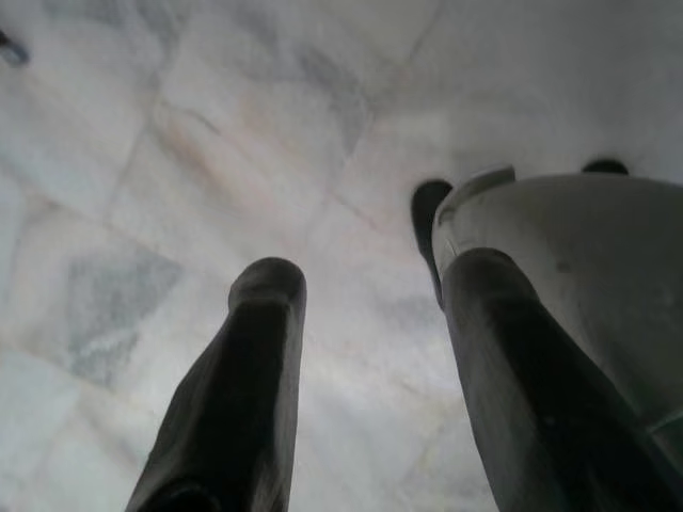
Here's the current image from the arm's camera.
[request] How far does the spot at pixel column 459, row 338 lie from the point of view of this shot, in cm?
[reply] 9.2 cm
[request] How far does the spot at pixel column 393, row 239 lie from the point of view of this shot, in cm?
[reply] 57.2 cm
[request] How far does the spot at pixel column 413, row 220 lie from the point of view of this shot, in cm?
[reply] 56.6 cm
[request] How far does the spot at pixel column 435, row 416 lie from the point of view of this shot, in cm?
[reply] 61.5 cm
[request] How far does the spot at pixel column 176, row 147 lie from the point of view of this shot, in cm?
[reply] 57.6 cm
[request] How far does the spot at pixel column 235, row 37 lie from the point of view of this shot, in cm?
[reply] 54.2 cm
